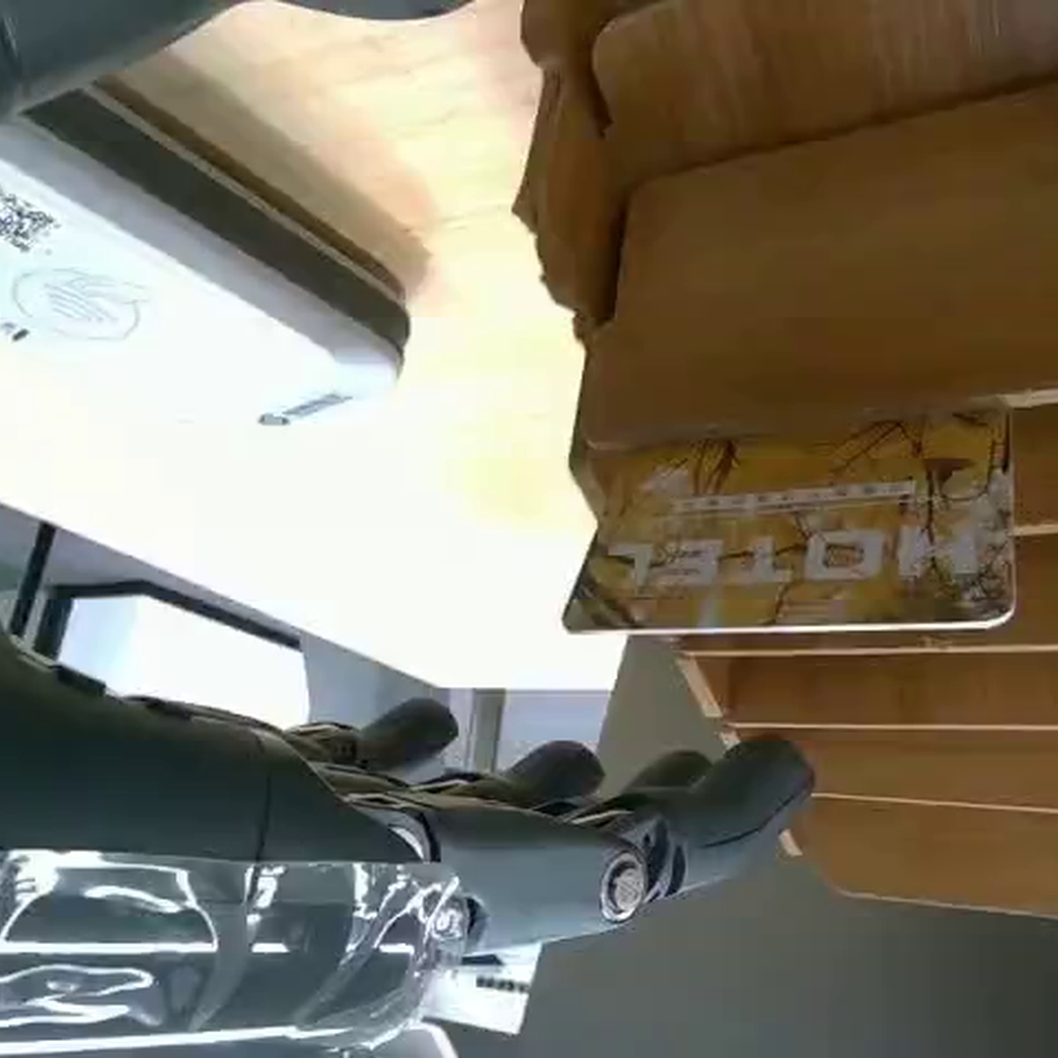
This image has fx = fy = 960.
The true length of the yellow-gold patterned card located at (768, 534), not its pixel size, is 5 cm.
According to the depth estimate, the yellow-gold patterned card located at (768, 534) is 12 cm from the camera.
